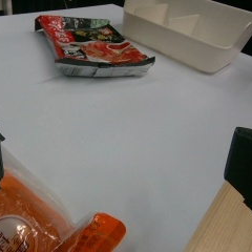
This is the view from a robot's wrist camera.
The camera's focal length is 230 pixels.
> Which of these two is further from the camera: the orange snack pack at pixel (1,220), pixel (118,15)?
pixel (118,15)
> Which of these two is further from the camera: pixel (38,43), pixel (84,153)?
pixel (38,43)
> Which of these two is further from the camera: pixel (91,54), pixel (171,182)?
pixel (91,54)
> How far from the camera would you say pixel (59,183) is?
about 7.2 inches
> Report the depth value at pixel (2,142).
about 7.8 inches
> dist the orange snack pack at pixel (1,220) to pixel (118,15)?
about 23.8 inches
